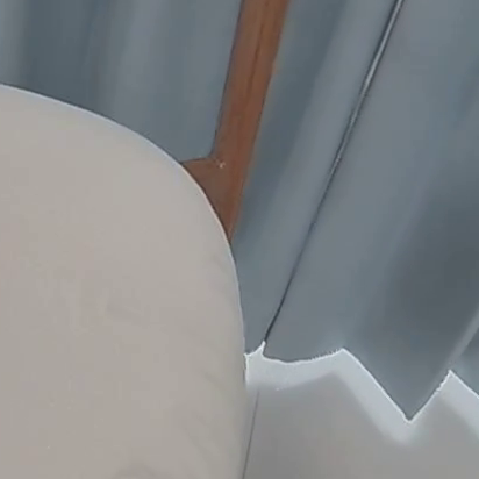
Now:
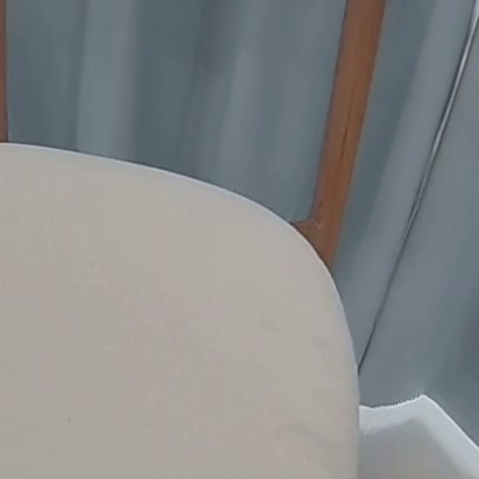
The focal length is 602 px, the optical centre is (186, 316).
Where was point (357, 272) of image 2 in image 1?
[273, 214]
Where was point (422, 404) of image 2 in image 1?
[341, 358]
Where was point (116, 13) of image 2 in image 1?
out of view
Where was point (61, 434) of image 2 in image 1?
out of view
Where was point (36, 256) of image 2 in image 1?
out of view
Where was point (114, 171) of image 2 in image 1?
out of view
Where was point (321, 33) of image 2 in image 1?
out of view
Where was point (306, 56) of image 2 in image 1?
out of view
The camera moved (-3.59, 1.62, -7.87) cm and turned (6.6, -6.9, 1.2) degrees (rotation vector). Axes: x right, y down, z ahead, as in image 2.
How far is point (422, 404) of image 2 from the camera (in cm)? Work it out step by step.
In image 1: (341, 358)
Lens distortion: too large to triangulate
Estimated depth: about 90.3 cm
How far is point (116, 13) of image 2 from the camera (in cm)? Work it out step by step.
In image 1: out of view, so can't triangulate
Estimated depth: about 62.2 cm
